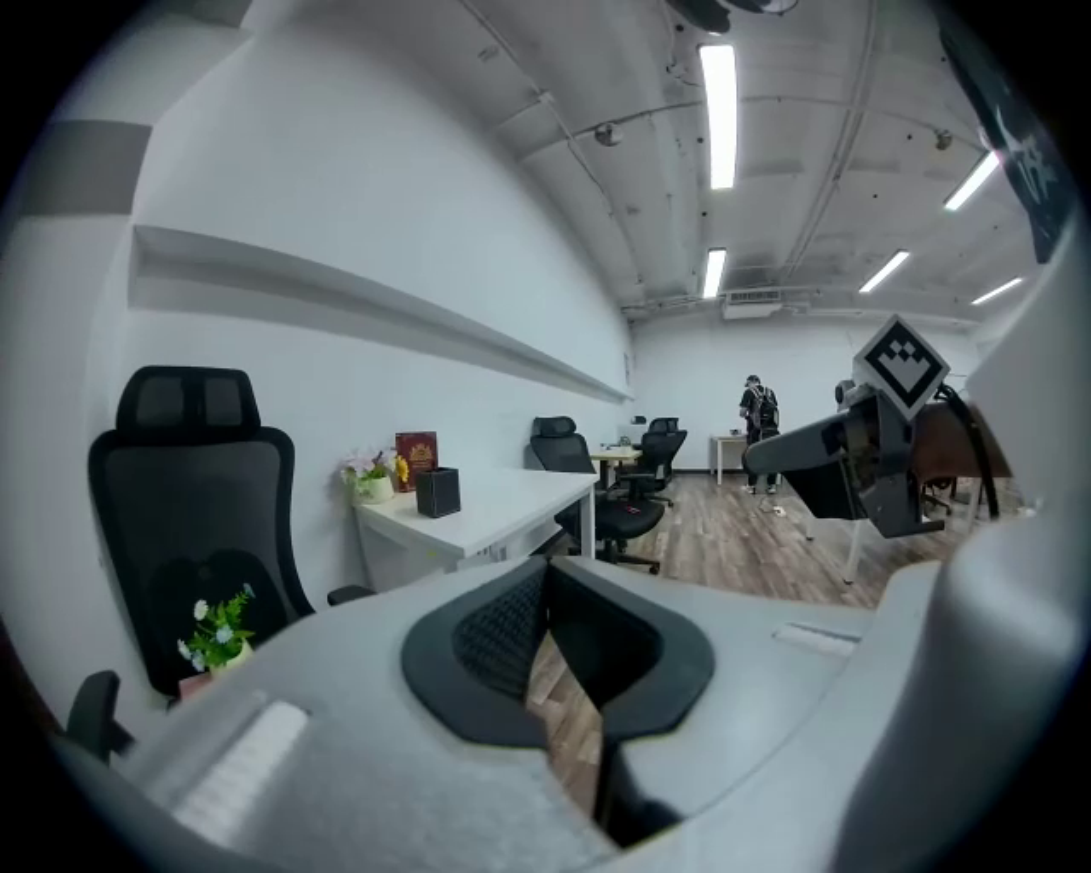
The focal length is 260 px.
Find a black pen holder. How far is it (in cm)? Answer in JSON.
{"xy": [438, 493], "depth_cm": 61.8}
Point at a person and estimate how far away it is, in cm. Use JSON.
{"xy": [759, 411], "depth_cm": 320.7}
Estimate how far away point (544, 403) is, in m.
2.033
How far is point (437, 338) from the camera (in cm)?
111.4
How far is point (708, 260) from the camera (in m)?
2.488
